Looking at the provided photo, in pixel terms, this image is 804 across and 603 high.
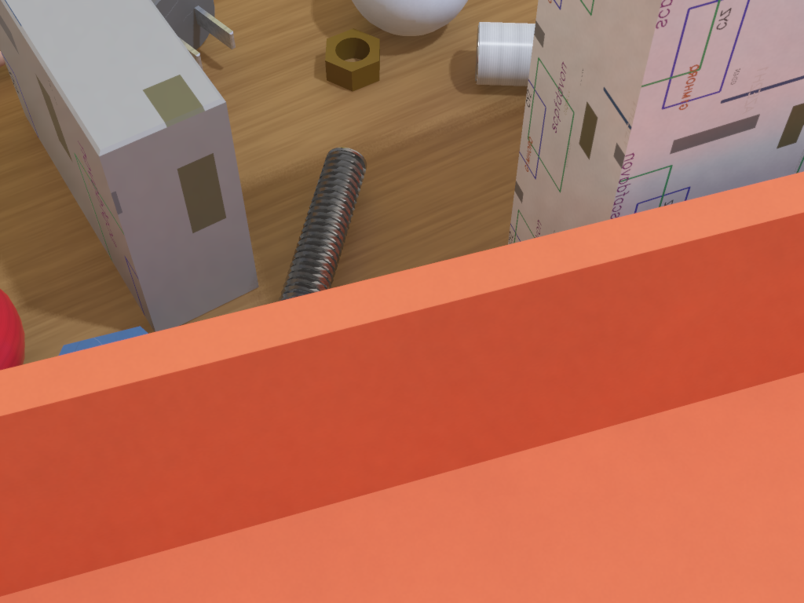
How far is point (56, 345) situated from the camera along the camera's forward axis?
0.298 metres

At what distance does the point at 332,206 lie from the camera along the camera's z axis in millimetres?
305

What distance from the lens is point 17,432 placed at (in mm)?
207

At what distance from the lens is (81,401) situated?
20.5cm

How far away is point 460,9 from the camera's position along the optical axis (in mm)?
349

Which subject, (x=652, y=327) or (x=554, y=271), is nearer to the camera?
(x=554, y=271)

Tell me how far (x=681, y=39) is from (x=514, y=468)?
115 mm

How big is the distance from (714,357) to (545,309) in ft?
0.199

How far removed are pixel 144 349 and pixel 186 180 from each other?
0.208ft

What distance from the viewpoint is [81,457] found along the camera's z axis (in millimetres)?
220

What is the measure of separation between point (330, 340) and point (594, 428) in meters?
0.092

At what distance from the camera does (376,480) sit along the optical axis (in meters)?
0.267

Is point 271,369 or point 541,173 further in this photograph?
point 541,173

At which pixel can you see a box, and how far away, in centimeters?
[136, 147], 24.5 centimeters

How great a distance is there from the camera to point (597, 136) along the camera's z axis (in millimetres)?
230

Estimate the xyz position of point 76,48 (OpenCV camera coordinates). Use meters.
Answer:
(-0.072, -0.056, 0.258)

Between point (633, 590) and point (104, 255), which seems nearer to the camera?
point (633, 590)

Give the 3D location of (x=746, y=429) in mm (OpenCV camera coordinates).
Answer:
(83, 31, 281)
